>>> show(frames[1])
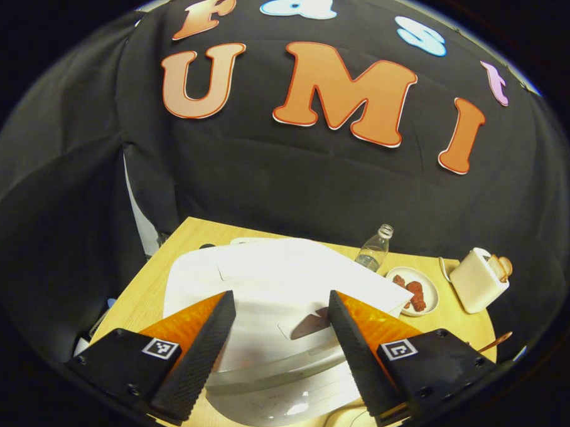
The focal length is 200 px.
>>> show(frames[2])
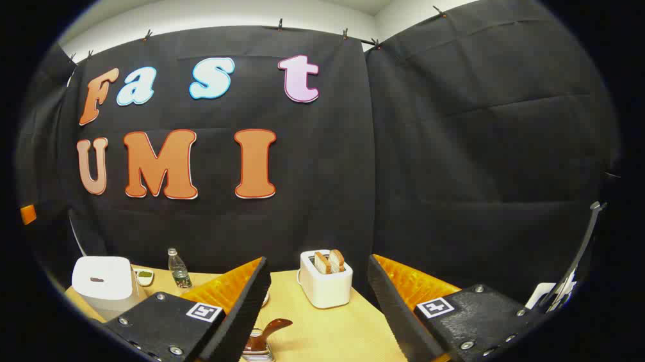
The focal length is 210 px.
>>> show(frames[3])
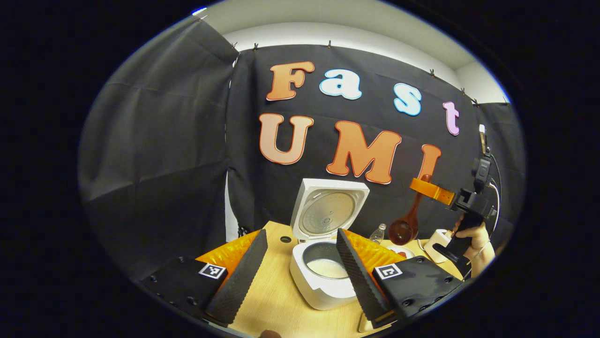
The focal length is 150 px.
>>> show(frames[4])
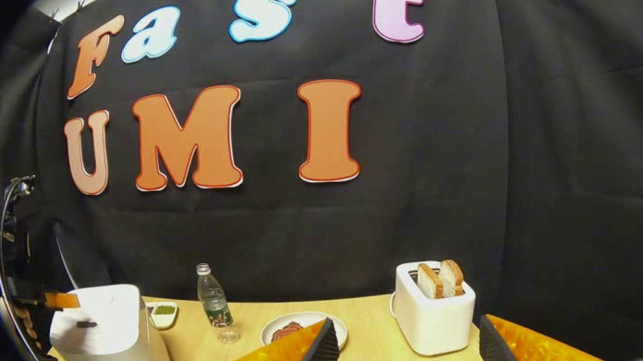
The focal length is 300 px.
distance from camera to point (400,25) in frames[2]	112 cm
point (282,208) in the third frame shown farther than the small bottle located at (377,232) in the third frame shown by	37 cm
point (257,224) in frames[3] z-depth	99 cm
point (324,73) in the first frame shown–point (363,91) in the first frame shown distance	11 cm
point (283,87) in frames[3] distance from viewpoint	70 cm
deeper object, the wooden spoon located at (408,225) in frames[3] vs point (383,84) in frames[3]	point (383,84) in frames[3]
